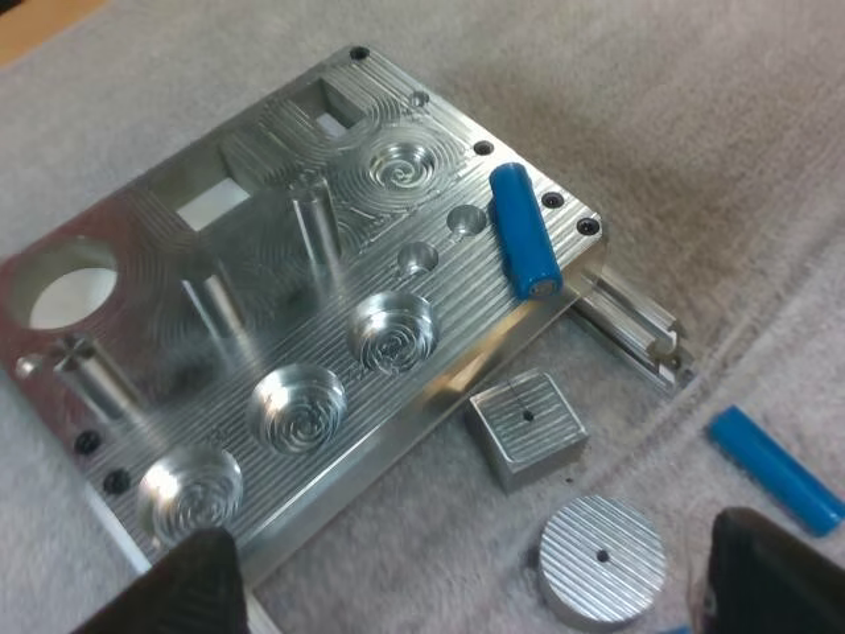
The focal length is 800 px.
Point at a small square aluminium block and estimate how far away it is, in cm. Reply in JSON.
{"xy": [527, 425], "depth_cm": 35.1}
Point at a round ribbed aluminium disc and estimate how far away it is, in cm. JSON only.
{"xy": [602, 559], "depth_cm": 32.2}
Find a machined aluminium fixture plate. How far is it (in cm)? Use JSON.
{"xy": [332, 304], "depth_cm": 35.3}
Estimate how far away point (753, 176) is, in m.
0.456
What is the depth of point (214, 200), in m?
0.412
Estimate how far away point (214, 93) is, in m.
0.505
